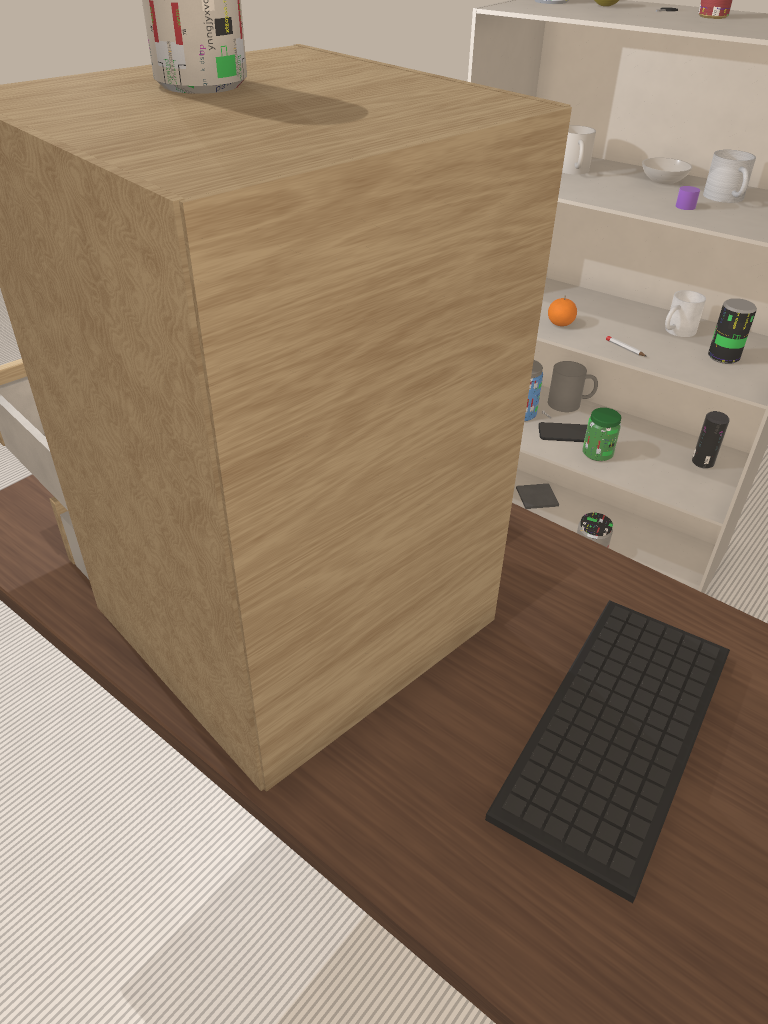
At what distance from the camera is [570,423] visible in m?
2.051

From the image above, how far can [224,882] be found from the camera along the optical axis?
142.4 centimetres

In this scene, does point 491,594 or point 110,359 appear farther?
point 491,594

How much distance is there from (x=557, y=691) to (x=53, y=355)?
540 millimetres

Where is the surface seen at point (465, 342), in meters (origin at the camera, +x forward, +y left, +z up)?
(0.583, -0.060, 0.125)

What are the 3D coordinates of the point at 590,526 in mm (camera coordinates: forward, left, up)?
(2041, -533, -37)

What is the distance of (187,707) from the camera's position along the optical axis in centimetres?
76.1

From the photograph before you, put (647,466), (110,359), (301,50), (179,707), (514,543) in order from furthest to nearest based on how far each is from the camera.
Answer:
1. (647,466)
2. (514,543)
3. (179,707)
4. (301,50)
5. (110,359)

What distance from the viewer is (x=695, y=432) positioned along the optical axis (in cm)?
201.1

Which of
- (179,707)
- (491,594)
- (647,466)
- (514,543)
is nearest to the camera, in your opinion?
(179,707)

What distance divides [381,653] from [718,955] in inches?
13.78

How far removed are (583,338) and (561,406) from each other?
1.115ft

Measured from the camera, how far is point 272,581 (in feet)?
1.836

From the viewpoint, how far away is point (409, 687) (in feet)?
2.581

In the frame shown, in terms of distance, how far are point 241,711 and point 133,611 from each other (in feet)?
0.603

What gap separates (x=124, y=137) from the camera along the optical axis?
462 mm

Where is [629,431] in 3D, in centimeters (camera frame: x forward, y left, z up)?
(202.7, -62.9, 20.6)

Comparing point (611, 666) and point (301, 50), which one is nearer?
point (301, 50)

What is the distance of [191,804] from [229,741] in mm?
945

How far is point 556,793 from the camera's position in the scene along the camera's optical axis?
0.681 m

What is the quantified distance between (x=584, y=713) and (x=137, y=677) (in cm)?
43.9

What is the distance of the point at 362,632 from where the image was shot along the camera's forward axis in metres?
0.679

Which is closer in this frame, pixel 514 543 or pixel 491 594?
pixel 491 594
